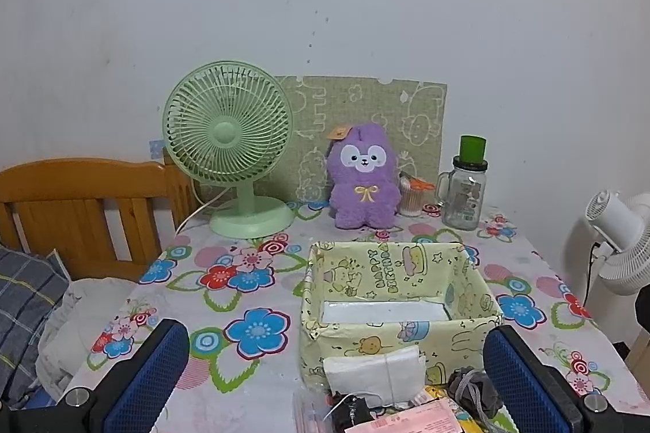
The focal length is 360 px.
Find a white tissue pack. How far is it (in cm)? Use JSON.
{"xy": [377, 375], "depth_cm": 29.9}
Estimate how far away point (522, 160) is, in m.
0.789
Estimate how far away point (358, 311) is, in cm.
45.6
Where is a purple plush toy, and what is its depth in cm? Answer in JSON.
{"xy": [364, 179], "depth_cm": 68.4}
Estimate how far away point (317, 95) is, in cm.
73.3
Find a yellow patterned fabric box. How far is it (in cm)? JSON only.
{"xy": [397, 308], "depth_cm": 46.2}
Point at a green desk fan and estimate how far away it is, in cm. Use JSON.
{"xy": [230, 144], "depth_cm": 54.0}
